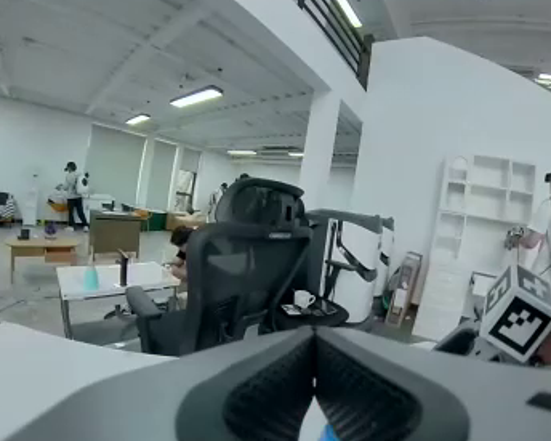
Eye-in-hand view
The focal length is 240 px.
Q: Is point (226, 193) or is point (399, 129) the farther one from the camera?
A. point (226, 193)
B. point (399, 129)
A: B
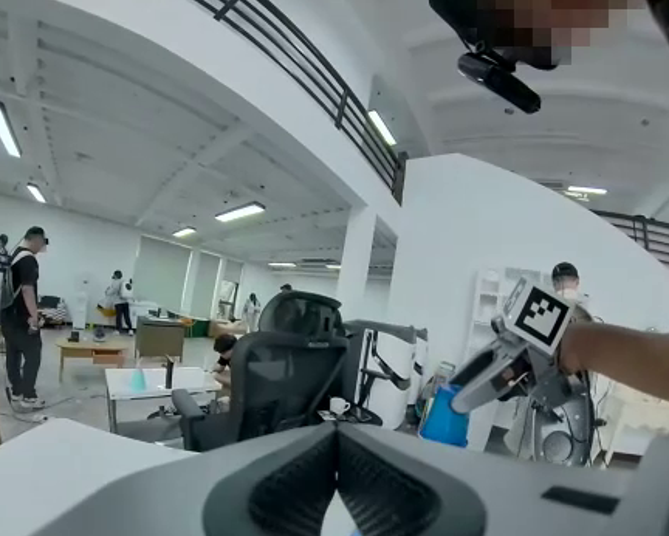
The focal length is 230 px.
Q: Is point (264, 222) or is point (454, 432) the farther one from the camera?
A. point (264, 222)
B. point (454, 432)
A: A
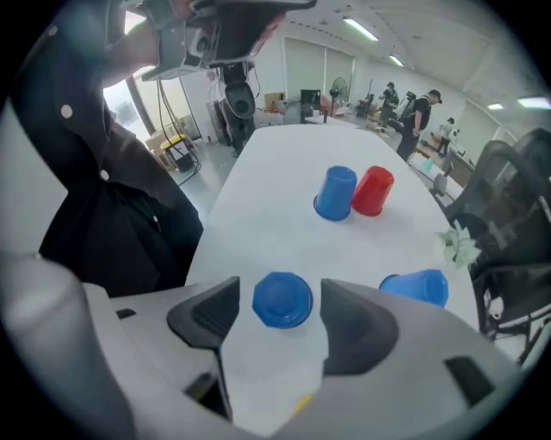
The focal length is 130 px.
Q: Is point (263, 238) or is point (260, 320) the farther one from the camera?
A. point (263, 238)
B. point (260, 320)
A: A
